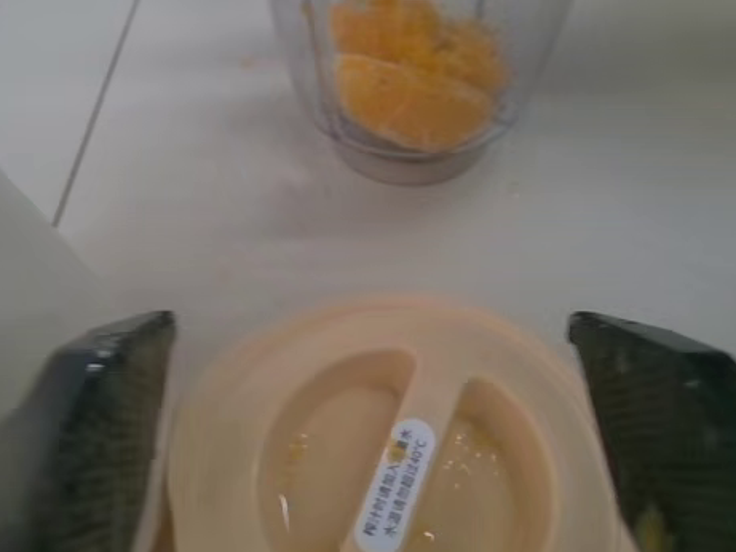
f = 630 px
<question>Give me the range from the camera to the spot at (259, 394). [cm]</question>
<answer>The spot at (259, 394) lies at roughly 18.7cm from the camera.</answer>
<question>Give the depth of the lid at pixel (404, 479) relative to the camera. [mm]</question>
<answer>From where the picture was taken, the lid at pixel (404, 479) is about 167mm away.</answer>
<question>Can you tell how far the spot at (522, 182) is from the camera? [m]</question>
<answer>The spot at (522, 182) appears at a camera distance of 0.272m.</answer>
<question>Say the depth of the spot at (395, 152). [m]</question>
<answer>The spot at (395, 152) sits 0.247m from the camera.</answer>
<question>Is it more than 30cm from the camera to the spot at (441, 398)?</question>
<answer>Nope</answer>
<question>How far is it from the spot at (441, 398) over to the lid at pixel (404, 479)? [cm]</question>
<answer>Measured point to point, the spot at (441, 398) and the lid at pixel (404, 479) are 2.8cm apart.</answer>
